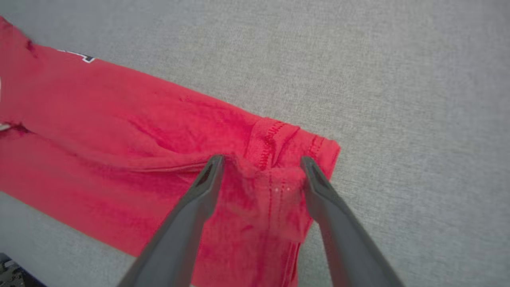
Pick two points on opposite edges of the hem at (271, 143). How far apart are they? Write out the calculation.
True size ≈ 2.7 cm
Opposite edges: (252, 130), (284, 152)
Size in pixels = √((284 − 252)² + (152 − 130)²) = 39 px
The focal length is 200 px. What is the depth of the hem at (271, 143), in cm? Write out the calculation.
Depth = focal length × true size / size in pixels = 200 × 2.7 / 39 = 13.8 cm
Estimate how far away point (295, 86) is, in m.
0.16
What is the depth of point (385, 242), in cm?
12.3
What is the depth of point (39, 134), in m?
0.17
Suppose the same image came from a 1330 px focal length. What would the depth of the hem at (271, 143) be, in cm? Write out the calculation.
Depth = focal length × true size / size in pixels = 1330 × 2.7 / 39 = 92.1 cm
